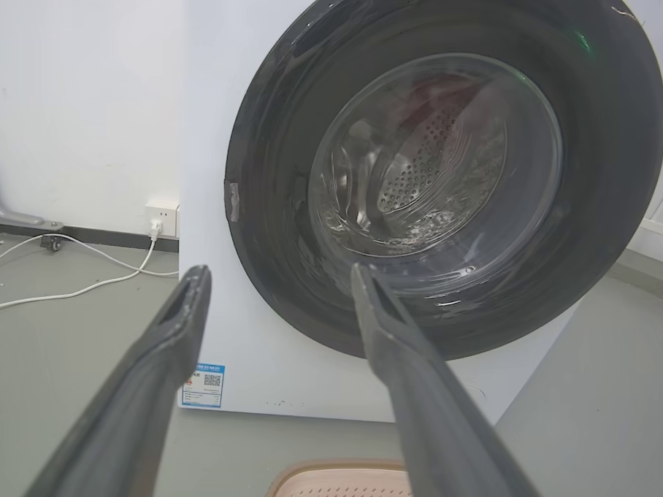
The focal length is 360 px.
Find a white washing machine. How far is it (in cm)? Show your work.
Location: (427, 136)
Opposite edges: (180, 209), (644, 211)
Size in the image = √((644 − 180)² + (211 − 209)²) = 464 px
True size ≈ 55.6 cm
Distance = focal length × true size / size in the image = 360 × 55.6 / 464 = 43.1 cm
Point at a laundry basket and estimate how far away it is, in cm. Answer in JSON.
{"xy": [355, 487], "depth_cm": 48.5}
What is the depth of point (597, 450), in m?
0.71
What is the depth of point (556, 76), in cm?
35.9
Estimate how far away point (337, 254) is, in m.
0.50
